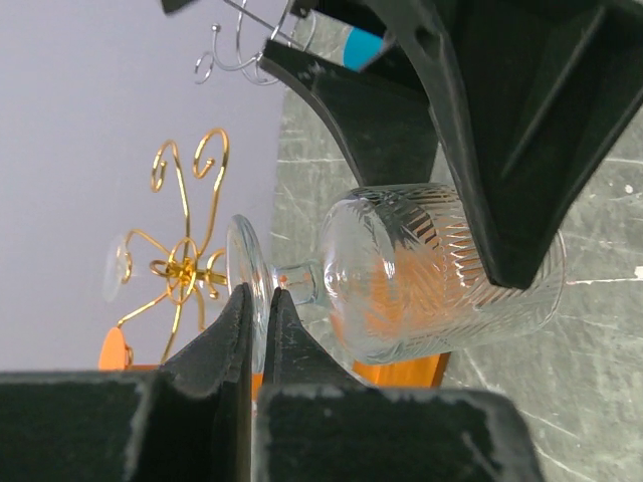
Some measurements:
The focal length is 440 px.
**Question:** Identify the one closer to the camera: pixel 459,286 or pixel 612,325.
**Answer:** pixel 459,286

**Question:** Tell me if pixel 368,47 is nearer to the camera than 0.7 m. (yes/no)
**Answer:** yes

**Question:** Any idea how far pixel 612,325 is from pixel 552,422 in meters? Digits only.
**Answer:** 0.106

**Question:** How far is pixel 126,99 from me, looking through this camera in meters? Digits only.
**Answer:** 0.684

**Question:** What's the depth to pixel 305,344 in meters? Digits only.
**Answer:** 0.092

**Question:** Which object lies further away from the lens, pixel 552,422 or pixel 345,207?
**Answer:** pixel 552,422

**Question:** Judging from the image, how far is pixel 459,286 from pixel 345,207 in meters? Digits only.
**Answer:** 0.048

